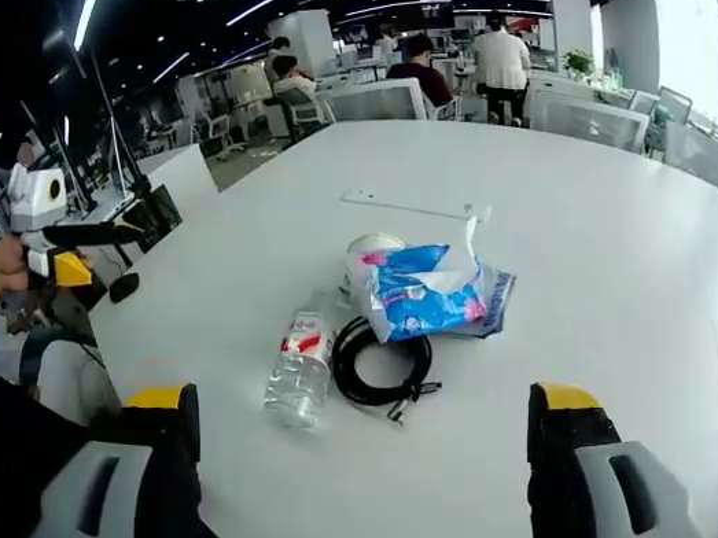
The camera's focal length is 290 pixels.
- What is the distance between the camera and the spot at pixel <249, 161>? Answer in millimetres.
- 3531 mm
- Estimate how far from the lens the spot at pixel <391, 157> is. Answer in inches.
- 29.5 in
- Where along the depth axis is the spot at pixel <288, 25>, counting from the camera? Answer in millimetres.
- 3731 mm
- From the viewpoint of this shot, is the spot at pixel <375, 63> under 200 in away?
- Yes
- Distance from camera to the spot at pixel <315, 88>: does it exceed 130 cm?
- Yes
